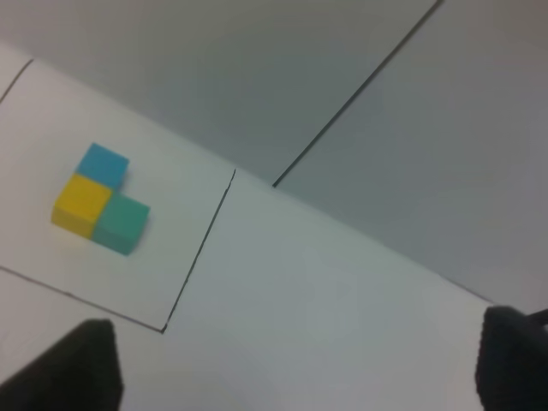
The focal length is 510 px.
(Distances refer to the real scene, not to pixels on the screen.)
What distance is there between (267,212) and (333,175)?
0.092 m

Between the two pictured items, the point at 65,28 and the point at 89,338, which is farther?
the point at 65,28

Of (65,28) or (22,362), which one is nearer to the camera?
(22,362)

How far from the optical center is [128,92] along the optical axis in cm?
57.5

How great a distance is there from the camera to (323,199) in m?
0.632

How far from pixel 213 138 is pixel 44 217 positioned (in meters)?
0.201

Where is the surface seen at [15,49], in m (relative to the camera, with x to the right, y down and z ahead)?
(-0.279, -0.174, 0.567)

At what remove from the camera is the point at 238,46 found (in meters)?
0.489

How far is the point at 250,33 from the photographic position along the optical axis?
47.5cm

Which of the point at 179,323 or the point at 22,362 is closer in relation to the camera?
the point at 22,362

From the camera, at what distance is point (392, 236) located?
2.145 feet

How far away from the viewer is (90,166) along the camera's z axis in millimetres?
502

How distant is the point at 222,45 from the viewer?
1.618 ft

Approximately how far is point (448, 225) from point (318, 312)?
18.5 cm

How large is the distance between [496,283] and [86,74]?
559mm

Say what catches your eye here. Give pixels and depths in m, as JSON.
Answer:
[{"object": "template", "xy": [95, 201], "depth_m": 0.490}]

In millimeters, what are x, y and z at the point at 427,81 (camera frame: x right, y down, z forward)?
(139, -114, 466)

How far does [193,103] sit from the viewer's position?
562 millimetres
